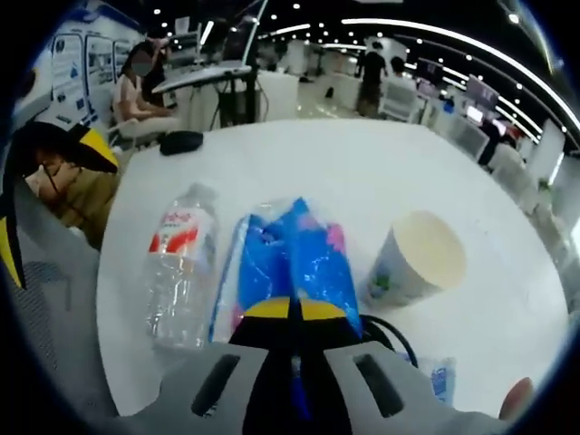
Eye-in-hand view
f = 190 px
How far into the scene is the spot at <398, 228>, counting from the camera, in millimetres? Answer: 119mm.
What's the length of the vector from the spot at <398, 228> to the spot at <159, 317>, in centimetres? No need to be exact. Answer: 20cm.
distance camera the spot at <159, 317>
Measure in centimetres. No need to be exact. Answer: 11cm.
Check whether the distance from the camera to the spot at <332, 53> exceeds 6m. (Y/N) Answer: N.
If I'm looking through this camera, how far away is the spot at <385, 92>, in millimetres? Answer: 1938mm.
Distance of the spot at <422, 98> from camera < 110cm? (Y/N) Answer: N.
